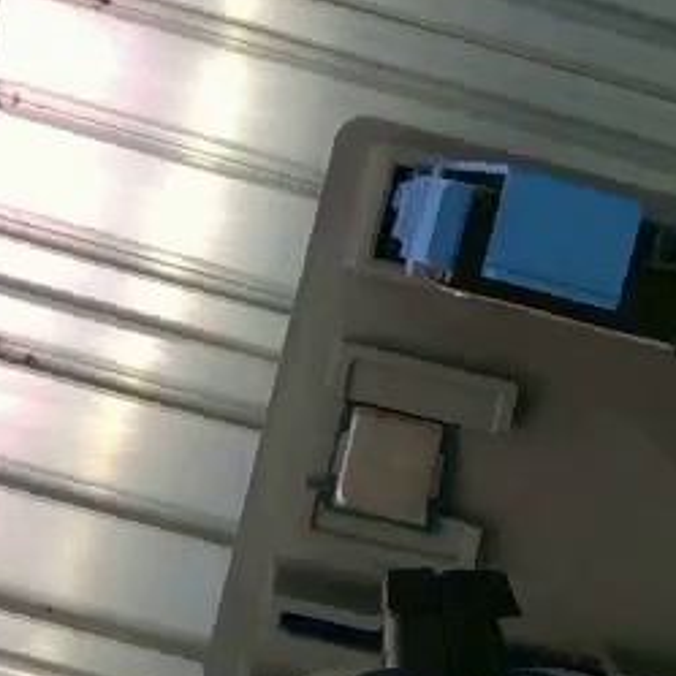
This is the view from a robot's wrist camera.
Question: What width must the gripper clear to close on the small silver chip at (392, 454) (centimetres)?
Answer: Around 3.3 cm.

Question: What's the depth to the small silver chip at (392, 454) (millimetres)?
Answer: Around 341 mm.

